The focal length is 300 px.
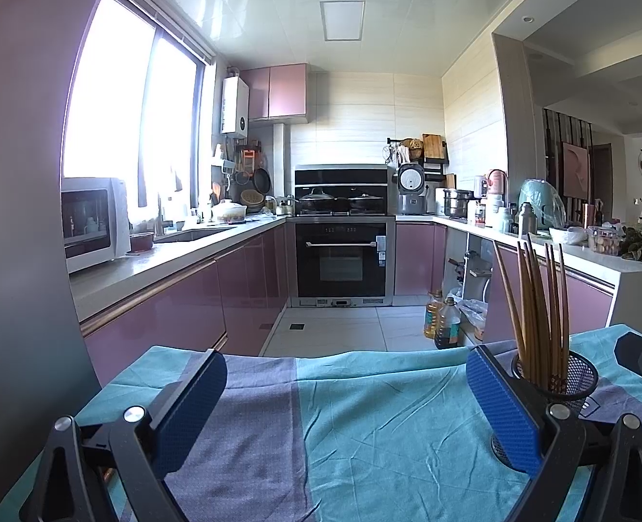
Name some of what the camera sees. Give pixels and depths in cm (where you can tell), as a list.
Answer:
- grey fridge wall (9, 244)
- cup (566, 379): 19.4 cm
- bare cloth (382, 461): 22.7 cm
- chopsticks (539, 311): 23.0 cm

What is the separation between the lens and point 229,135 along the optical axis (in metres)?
2.373

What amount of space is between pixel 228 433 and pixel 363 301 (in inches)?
92.95

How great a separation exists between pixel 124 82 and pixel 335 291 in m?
2.269

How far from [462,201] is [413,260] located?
67.1 cm

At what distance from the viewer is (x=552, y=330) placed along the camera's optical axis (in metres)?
0.219

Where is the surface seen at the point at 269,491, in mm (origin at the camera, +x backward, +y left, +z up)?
(-195, 49, -195)

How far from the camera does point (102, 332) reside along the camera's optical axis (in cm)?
46.9

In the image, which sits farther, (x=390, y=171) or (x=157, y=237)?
(x=390, y=171)

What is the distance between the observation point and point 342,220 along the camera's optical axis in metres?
2.451

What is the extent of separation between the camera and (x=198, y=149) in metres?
2.182

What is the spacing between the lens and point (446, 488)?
0.183 m

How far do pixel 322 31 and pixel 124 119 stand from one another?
155.4 centimetres

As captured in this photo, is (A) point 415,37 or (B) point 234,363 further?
(A) point 415,37

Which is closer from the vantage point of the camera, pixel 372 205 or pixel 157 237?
pixel 157 237

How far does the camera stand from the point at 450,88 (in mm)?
2377

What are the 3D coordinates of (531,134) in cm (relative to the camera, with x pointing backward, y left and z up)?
(-152.4, -140.6, 87.7)

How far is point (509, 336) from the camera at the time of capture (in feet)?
3.790
